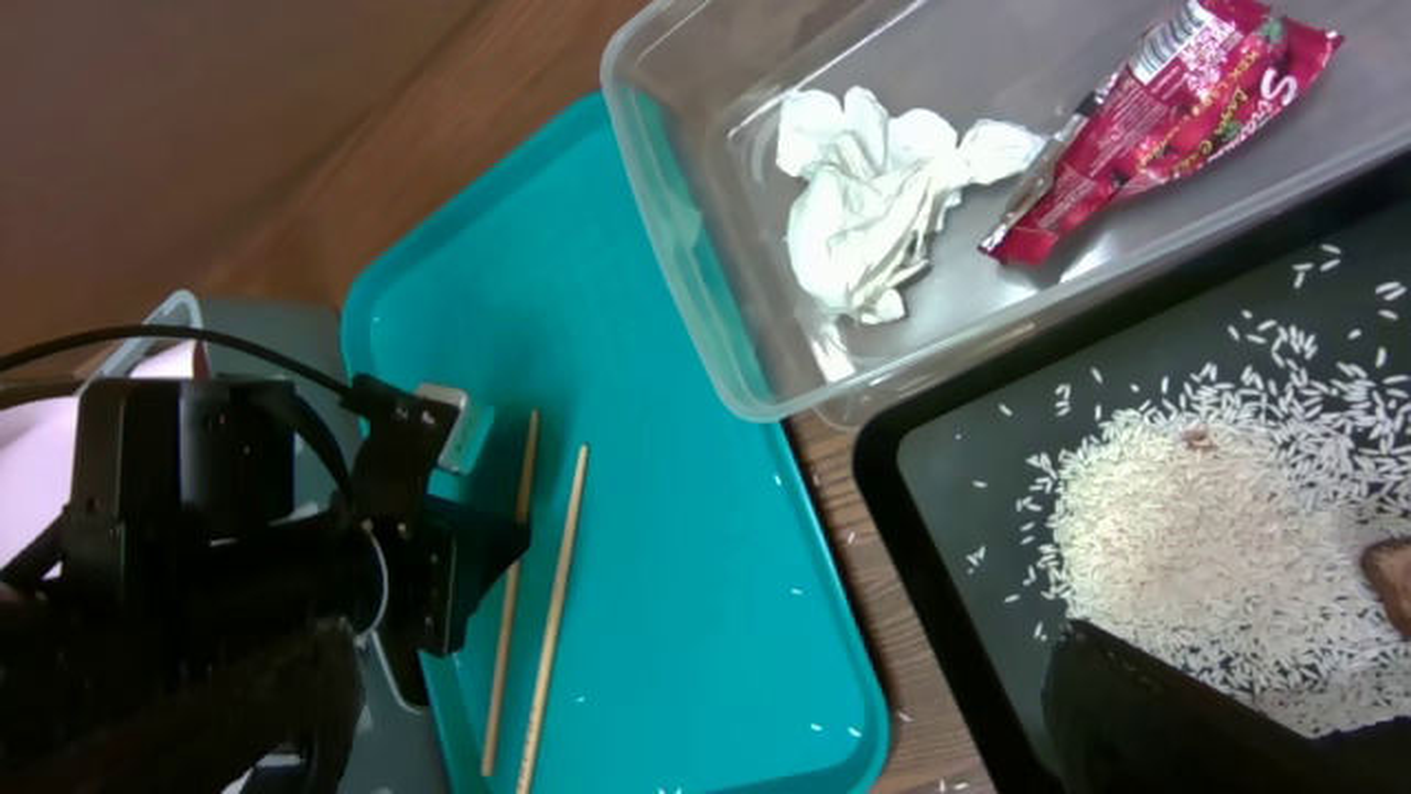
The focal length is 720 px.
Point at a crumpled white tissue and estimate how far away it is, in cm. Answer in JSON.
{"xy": [882, 186], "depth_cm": 32.6}
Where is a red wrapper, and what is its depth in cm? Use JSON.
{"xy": [1158, 111], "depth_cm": 28.2}
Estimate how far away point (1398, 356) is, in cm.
25.7
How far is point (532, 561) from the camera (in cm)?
45.4
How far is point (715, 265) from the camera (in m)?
0.363
